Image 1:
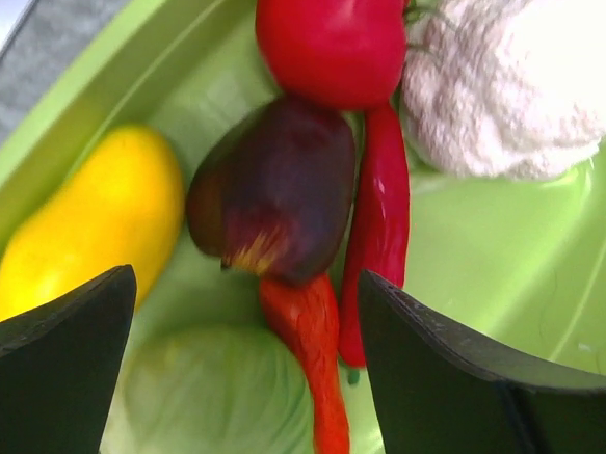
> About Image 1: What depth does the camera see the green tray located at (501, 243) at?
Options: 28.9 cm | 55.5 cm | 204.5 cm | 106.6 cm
28.9 cm
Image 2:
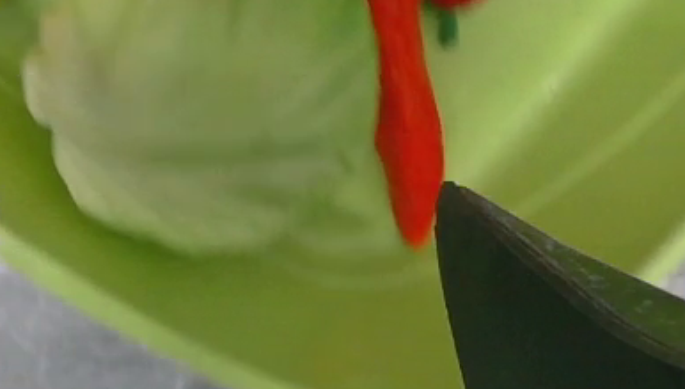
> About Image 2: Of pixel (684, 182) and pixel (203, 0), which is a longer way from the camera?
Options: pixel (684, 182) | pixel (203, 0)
pixel (684, 182)
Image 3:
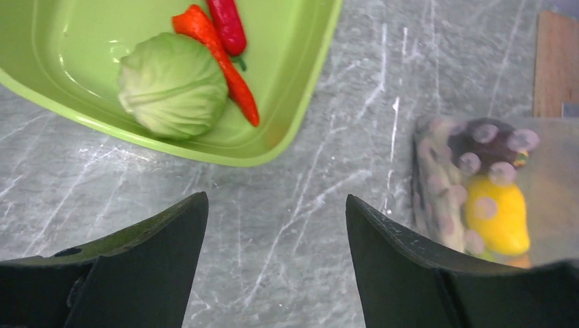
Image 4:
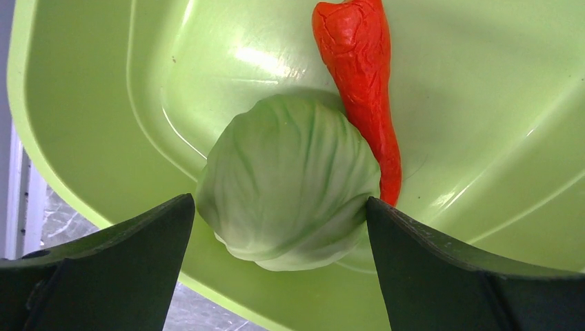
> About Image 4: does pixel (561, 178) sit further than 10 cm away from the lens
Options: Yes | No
Yes
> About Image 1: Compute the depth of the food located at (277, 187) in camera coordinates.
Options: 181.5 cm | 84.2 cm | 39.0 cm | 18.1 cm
18.1 cm
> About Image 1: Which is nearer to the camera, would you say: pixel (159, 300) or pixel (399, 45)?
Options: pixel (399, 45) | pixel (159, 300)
pixel (399, 45)
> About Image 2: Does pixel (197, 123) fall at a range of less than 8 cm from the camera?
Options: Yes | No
No
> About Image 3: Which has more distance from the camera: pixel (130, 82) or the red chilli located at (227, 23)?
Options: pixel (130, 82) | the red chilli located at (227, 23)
the red chilli located at (227, 23)
